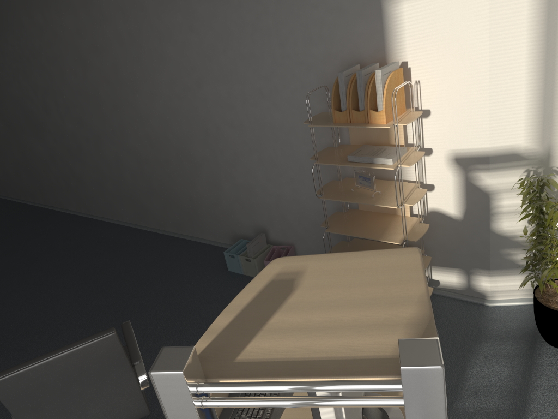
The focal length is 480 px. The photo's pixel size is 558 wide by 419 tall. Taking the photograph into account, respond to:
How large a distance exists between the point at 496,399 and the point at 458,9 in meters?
2.10

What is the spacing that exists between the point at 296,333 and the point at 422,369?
0.34 metres

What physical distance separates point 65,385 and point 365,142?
2238 mm

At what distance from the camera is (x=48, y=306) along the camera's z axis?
4.32m

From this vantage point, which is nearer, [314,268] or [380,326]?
[380,326]

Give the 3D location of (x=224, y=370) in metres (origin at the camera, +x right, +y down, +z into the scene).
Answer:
(-0.12, 0.34, 1.02)

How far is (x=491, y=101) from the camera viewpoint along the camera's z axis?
271cm

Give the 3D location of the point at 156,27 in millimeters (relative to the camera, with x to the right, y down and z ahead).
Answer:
(-1017, -1509, 4001)

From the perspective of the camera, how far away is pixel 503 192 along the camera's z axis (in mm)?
2928

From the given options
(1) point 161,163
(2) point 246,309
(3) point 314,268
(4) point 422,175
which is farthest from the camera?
(1) point 161,163

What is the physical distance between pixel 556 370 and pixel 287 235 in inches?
86.2

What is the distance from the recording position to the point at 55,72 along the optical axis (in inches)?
204

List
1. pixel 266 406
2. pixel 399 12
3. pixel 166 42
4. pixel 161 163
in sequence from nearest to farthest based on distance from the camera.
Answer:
pixel 266 406
pixel 399 12
pixel 166 42
pixel 161 163

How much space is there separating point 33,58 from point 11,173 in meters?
2.39

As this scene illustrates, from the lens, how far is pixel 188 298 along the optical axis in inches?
158

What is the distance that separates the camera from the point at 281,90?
3529 mm

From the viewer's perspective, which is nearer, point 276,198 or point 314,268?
point 314,268

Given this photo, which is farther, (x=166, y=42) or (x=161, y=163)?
(x=161, y=163)

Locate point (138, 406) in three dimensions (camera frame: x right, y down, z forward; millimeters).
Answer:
(-650, 912, 2237)

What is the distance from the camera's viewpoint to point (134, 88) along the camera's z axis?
14.8 ft

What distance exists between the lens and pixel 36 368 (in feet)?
6.17

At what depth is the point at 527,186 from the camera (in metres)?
2.66

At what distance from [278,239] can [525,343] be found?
6.83ft
